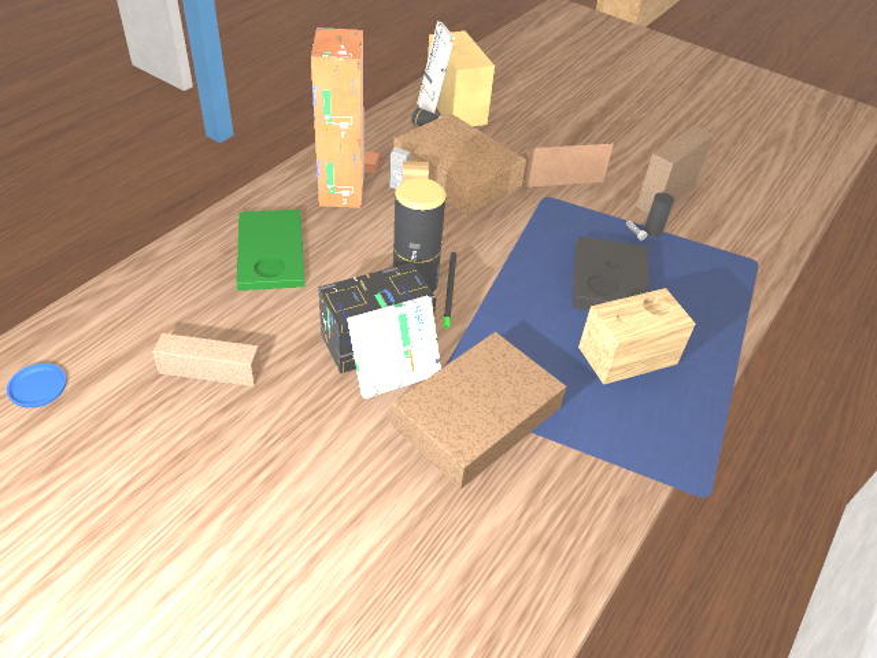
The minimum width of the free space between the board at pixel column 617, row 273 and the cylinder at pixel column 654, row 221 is 48 mm.
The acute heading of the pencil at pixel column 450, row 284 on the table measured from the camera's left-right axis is 85°.
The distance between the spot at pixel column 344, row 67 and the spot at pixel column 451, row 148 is 216 mm.
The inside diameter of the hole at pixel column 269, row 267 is 35 mm.
